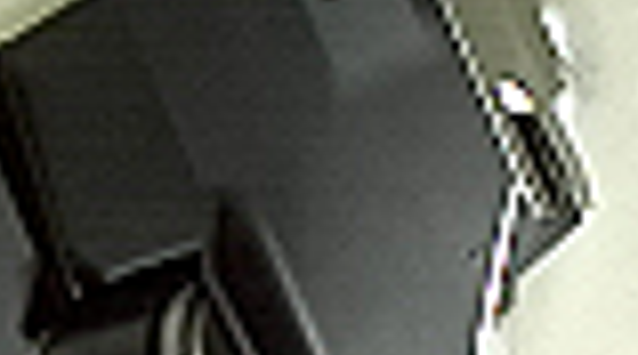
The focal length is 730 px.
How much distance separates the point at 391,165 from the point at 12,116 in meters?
0.379

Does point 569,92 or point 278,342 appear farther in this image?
point 569,92

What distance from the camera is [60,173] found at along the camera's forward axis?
0.674 meters

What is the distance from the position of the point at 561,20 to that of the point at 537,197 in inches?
11.92

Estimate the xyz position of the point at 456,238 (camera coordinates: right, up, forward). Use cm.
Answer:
(9.5, -4.2, 52.0)

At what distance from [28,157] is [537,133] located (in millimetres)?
452

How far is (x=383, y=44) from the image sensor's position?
50.4 centimetres

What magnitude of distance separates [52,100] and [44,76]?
0.95 inches

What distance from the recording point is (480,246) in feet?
1.696

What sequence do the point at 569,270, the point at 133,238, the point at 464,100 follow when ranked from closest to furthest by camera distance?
the point at 464,100 < the point at 133,238 < the point at 569,270

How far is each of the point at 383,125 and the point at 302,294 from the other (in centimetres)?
14.7

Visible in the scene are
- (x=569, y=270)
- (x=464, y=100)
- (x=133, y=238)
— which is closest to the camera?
(x=464, y=100)

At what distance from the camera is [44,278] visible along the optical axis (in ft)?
2.163

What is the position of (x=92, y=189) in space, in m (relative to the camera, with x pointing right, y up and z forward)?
(-0.209, -0.011, 0.662)

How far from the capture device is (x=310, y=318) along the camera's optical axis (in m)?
0.565

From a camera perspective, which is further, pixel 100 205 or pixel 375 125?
pixel 100 205

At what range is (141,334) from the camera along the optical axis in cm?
53.4

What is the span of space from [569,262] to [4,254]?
0.596m

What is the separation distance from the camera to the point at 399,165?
520 millimetres

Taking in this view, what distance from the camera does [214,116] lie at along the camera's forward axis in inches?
21.89

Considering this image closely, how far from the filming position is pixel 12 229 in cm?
65.8

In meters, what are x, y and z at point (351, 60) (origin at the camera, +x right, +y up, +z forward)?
(0.022, 0.083, 0.513)
